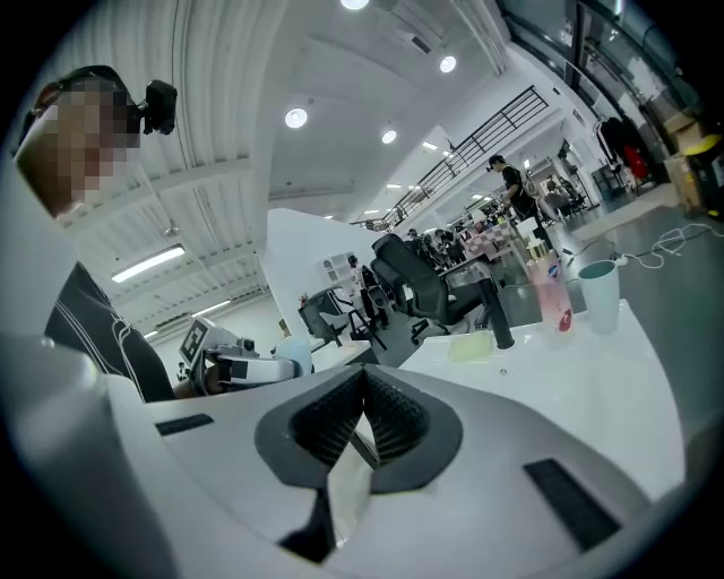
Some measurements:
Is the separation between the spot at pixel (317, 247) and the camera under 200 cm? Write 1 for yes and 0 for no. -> 0
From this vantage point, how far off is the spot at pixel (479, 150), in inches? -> 145.1 in.
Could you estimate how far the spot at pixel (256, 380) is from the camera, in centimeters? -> 15.6 cm.
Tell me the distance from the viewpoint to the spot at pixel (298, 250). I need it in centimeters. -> 345.7 cm.
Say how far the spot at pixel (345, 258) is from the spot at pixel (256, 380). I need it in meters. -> 4.250 m.
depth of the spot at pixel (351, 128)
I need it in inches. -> 149.2 in.
